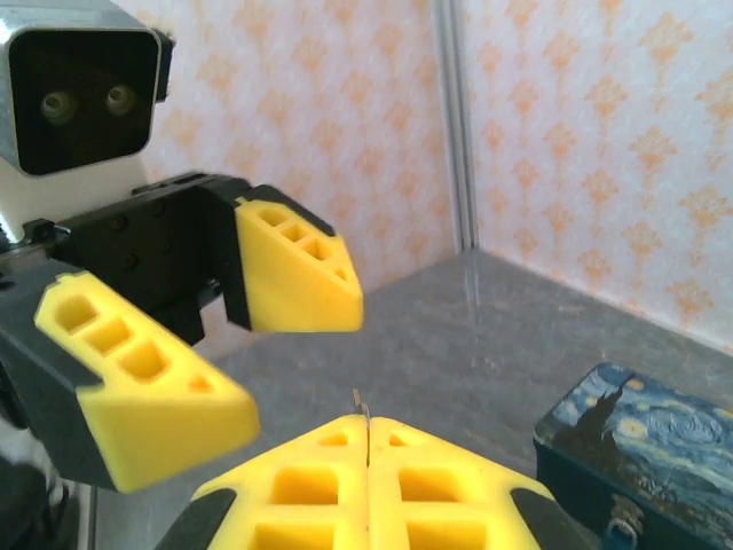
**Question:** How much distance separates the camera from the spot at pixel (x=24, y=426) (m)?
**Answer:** 0.145 metres.

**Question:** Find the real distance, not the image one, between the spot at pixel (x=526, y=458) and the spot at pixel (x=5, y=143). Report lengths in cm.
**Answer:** 47.6 centimetres.

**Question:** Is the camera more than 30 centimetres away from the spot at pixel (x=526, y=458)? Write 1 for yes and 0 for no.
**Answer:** 1

